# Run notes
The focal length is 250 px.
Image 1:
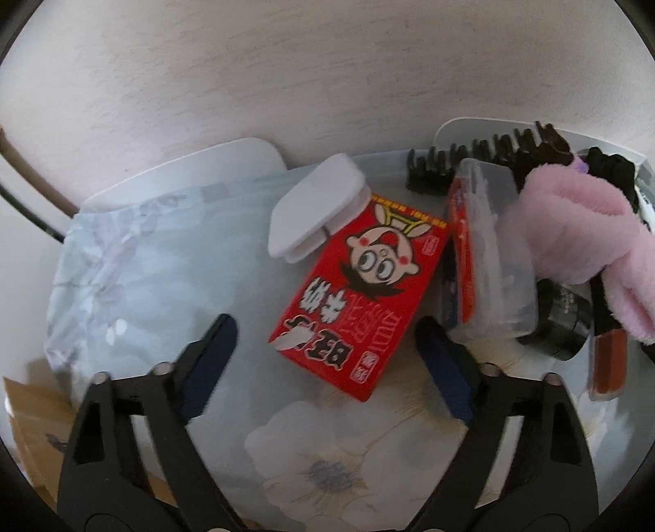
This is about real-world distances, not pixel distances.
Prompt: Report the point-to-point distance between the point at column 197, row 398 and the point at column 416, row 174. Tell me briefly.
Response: Around 14.5 centimeters.

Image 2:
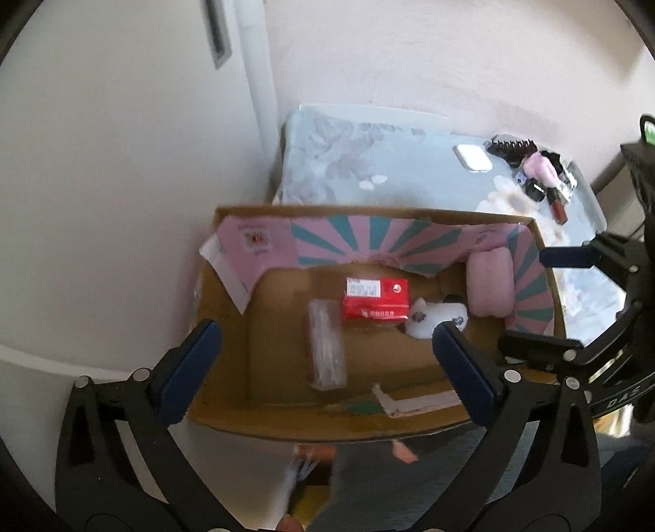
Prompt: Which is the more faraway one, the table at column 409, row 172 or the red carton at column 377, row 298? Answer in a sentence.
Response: The table is deeper.

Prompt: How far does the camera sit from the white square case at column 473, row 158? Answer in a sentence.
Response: It's about 35.9 centimeters away.

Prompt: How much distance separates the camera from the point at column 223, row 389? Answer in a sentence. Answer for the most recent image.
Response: I'd say 19.0 centimeters.

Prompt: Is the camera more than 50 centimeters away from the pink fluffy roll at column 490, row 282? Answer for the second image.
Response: no

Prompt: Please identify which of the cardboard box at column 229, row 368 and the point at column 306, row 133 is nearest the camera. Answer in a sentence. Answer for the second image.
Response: Pretty sure it's the cardboard box at column 229, row 368.

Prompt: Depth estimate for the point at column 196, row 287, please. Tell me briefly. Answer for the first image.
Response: Maybe 13.2 centimeters.

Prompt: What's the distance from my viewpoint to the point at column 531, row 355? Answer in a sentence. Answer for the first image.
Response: It's about 8.0 centimeters away.

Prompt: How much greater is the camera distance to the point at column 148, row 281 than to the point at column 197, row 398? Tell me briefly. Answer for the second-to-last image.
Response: Just about 7.7 centimeters.

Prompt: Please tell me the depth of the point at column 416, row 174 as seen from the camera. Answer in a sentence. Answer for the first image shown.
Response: The depth is 12.6 centimeters.

